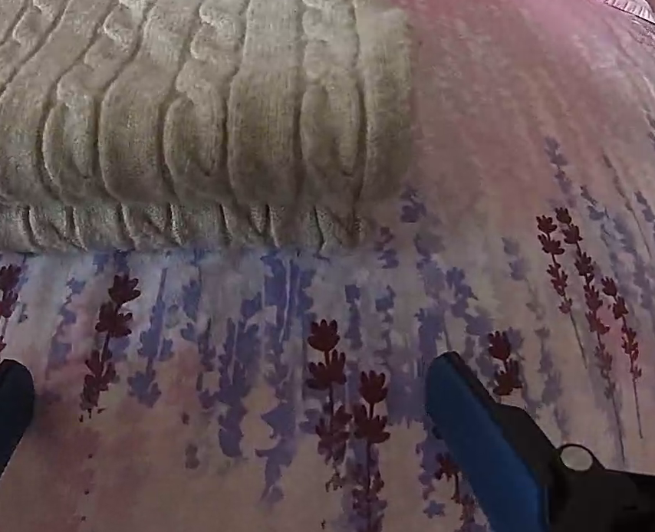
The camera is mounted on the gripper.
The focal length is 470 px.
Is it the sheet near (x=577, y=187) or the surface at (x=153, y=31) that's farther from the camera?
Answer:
The sheet near (x=577, y=187) sits farther back.
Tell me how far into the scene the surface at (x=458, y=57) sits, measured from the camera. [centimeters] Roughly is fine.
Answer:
Estimated at 20 centimeters.
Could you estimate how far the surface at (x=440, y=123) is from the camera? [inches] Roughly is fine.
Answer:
Estimated at 7 inches.
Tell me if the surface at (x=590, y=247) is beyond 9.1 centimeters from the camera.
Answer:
Yes
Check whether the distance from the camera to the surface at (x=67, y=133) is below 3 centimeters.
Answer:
No
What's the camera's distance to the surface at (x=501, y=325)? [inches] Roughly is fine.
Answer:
5 inches, roughly.
